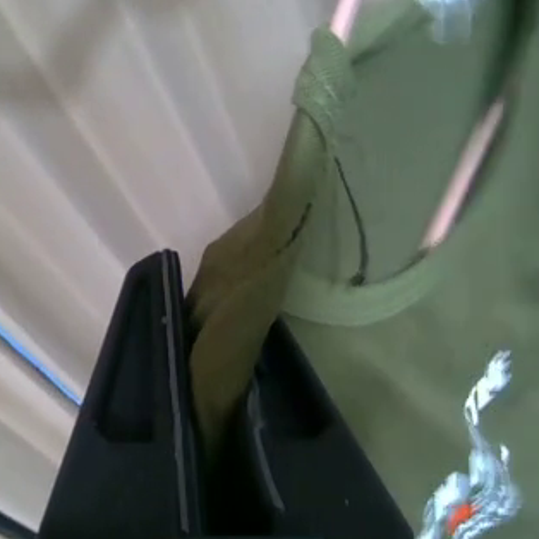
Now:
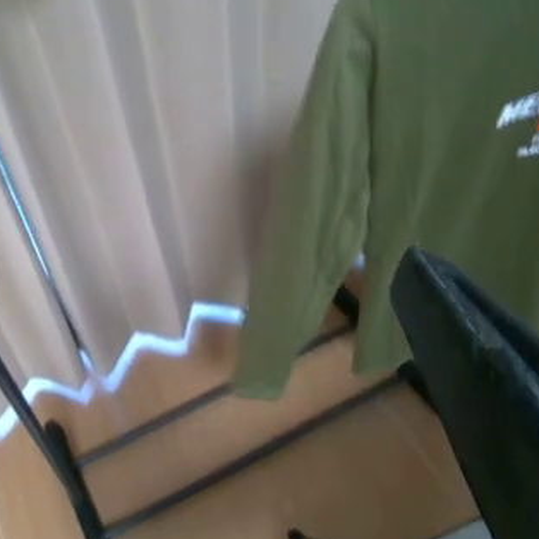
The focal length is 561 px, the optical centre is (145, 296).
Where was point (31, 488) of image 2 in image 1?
out of view
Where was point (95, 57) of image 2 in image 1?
[47, 206]
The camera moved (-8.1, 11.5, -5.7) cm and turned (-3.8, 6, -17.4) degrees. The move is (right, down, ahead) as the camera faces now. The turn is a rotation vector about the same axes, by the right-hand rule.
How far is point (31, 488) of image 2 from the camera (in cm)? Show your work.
Match in image 1: out of view, so can't triangulate
Estimated depth ≈ 116.7 cm
